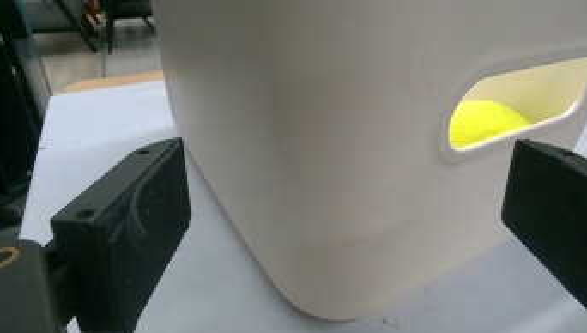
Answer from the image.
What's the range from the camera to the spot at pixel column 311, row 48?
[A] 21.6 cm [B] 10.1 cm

B

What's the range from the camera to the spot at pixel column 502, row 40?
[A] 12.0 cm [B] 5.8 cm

A

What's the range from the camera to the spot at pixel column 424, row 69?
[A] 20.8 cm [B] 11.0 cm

B

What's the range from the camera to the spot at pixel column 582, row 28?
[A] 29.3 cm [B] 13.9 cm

B

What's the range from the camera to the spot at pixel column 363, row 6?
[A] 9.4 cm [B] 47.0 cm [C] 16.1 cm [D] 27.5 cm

A

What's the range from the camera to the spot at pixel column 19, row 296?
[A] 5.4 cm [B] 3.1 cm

A

